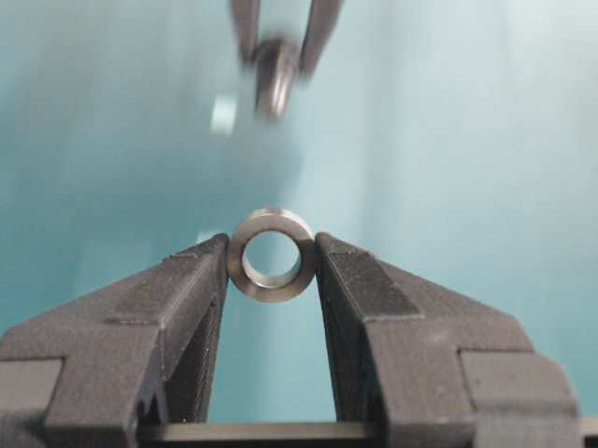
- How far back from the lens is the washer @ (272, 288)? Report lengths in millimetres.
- 162 mm
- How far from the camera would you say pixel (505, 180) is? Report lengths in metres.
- 0.372 m
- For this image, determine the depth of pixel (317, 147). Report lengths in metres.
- 0.351 m
